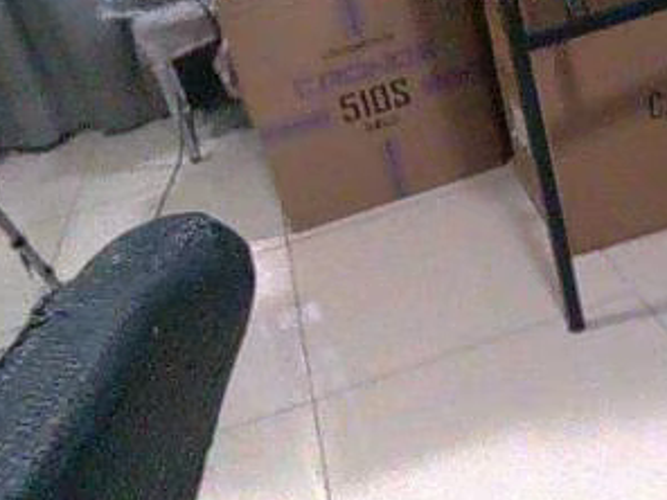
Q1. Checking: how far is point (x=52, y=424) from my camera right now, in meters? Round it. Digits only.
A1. 0.07

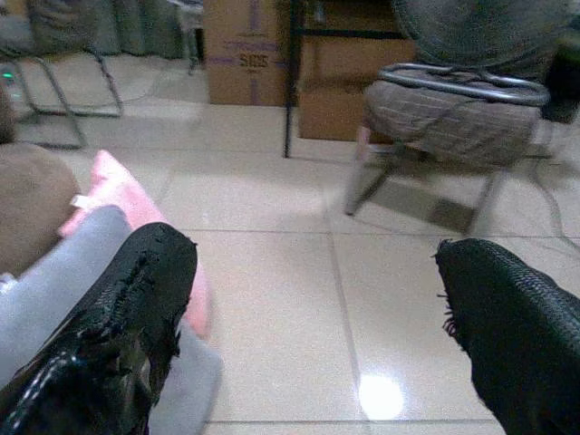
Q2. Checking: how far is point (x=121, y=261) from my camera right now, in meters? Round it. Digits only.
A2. 0.08

